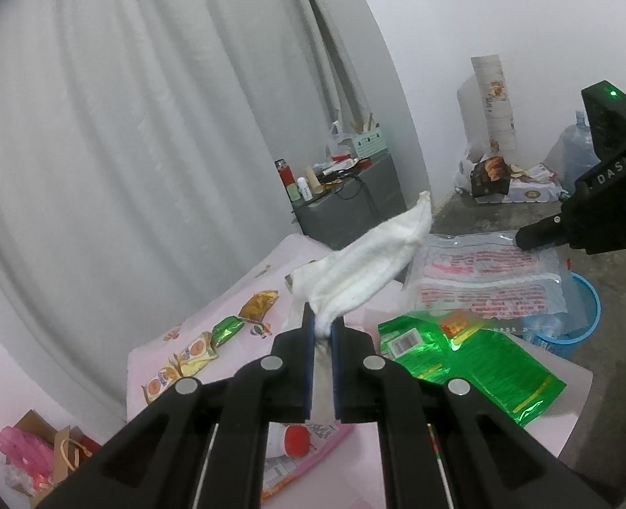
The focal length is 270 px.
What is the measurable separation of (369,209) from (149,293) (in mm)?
1060

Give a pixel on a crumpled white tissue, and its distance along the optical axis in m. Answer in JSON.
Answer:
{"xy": [366, 267], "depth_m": 0.126}

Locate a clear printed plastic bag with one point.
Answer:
(486, 272)

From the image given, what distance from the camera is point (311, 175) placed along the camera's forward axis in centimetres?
125.2

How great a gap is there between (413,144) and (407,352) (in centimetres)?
125.3

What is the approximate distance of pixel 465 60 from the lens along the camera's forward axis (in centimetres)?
113.6

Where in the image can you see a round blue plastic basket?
(591, 310)

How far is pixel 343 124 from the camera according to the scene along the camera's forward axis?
134.0cm

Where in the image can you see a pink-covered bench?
(575, 389)

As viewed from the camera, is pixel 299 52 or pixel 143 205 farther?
pixel 299 52

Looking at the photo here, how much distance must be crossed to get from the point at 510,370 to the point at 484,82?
1465 mm

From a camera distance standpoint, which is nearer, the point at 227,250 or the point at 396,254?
the point at 396,254

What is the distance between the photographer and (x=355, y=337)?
9.6 centimetres

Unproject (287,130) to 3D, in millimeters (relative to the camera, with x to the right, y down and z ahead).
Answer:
(-131, -609, 1247)

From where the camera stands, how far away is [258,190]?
1129mm

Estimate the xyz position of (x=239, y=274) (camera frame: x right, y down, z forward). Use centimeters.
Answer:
(-32.1, 8.7, 116.8)

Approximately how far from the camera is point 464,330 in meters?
0.303

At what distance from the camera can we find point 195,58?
0.803m

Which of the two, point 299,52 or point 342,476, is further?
point 299,52

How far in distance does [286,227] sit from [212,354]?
824mm

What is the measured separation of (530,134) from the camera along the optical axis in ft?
3.517
